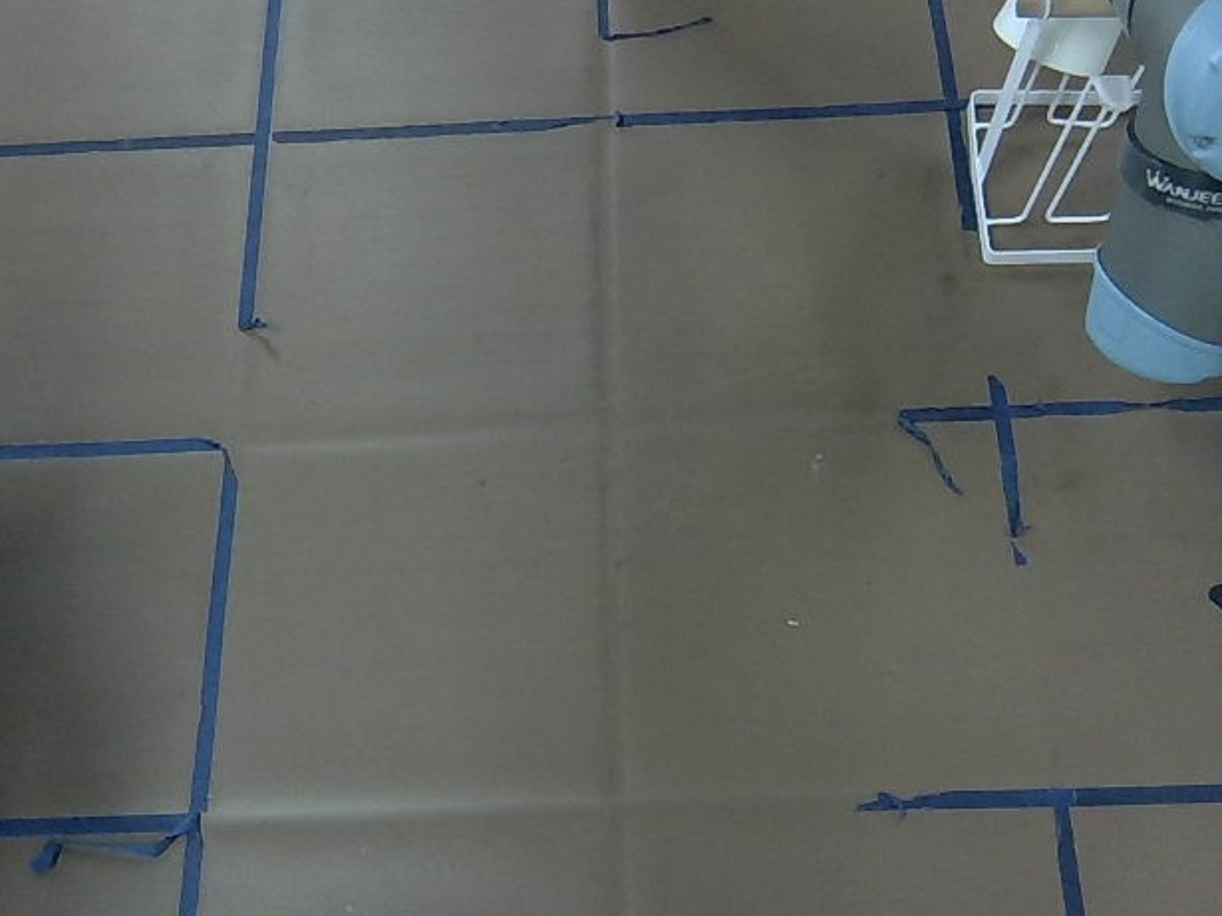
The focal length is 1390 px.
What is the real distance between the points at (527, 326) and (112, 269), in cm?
29.3
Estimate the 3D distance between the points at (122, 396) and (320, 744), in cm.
27.4
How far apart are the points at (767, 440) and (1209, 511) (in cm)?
26.8
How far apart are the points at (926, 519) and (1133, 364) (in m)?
0.208
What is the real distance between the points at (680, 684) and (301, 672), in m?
0.227
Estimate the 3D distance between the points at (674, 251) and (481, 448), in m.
0.192
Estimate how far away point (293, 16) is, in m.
1.040
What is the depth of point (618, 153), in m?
0.974
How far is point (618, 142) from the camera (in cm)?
97.8
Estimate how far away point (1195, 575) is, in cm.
82.5
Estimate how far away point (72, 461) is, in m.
0.897
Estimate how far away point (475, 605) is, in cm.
83.9
